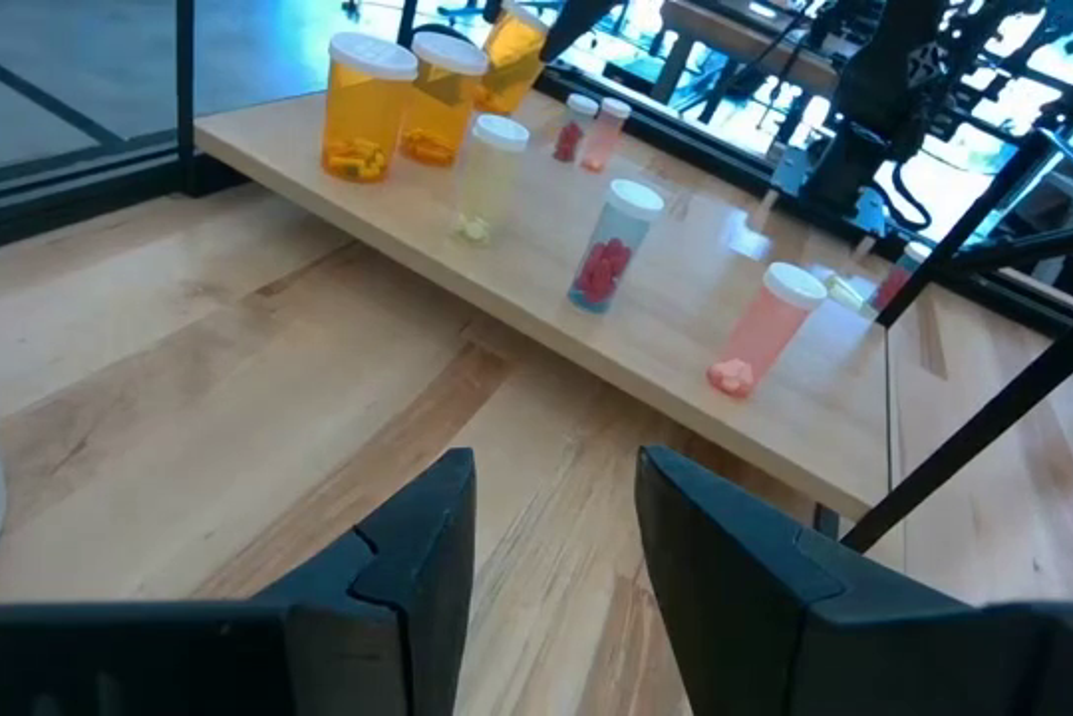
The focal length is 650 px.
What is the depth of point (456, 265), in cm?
31.5
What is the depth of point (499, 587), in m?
0.241
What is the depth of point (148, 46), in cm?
261.3
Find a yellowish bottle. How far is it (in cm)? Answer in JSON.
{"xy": [374, 62], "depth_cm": 31.2}
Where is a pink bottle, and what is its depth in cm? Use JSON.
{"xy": [793, 291], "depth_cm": 26.7}
